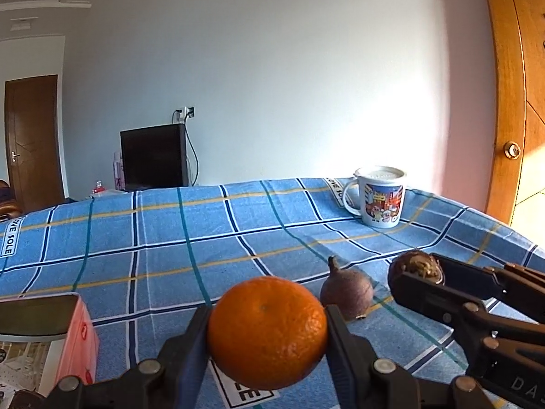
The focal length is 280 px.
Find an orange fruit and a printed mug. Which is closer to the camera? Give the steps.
Orange fruit: pixel (268, 332), depth ~ 9.2 cm
Printed mug: pixel (381, 184), depth ~ 43.8 cm
Depths: 9.2 < 43.8
Closer: orange fruit
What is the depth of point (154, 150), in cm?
167.6
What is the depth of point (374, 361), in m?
0.077
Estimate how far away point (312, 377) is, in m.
0.185
